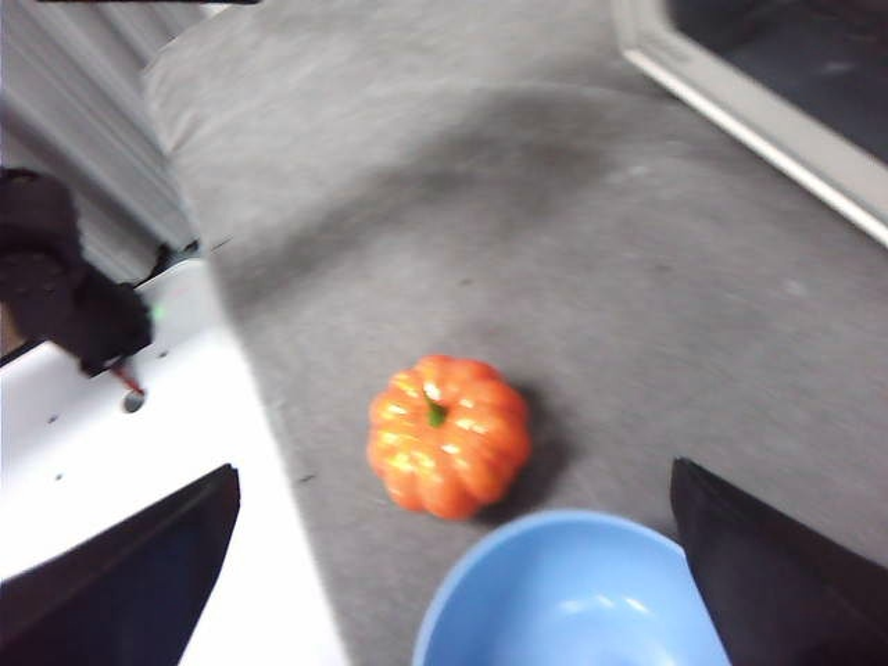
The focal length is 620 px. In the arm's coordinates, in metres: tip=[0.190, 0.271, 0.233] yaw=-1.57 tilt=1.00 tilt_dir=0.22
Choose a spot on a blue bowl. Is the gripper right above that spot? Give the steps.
Blue bowl: pixel (562, 588)
Going straight down, the gripper lands at: (598, 640)
Gap right in the picture ≈ -0.012 m
Gap up in the picture ≈ 0.020 m
Picture right, in the arm's axes = (cos(yaw), sin(yaw)) = (cos(-1.57), sin(-1.57)) = (0.001, -1.000)
Picture up, in the arm's axes = (-sin(yaw), cos(yaw)) = (1.000, 0.001)
Move = gap right · picture right + gap up · picture up = -0.012 · (0.001, -1.000) + 0.020 · (1.000, 0.001) = (0.020, 0.012) m
New position = tip + move = (0.190, 0.271) + (0.020, 0.012) = (0.210, 0.283) m
Distance to move = √(0.020² + 0.012²) = 0.023 m
Lined up (within 0.02 m)? 0.023 ≥ 0.02, so no
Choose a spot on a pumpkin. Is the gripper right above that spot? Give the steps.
Pumpkin: pixel (448, 447)
Going straight down, the gripper lands at: (598, 640)
Gap right in the picture ≈ -0.055 m
Gap up in the picture ≈ 0.078 m
Picture right, in the arm's axes = (cos(yaw), sin(yaw)) = (cos(-1.57), sin(-1.57)) = (0.001, -1.000)
Picture up, in the arm's axes = (-sin(yaw), cos(yaw)) = (1.000, 0.001)
Move = gap right · picture right + gap up · picture up = -0.055 · (0.001, -1.000) + 0.078 · (1.000, 0.001) = (0.078, 0.055) m
New position = tip + move = (0.190, 0.271) + (0.078, 0.055) = (0.268, 0.326) m
Distance to move = √(0.078² + 0.055²) = 0.095 m
Lined up (within 0.02 m)? 0.095 ≥ 0.02, so no
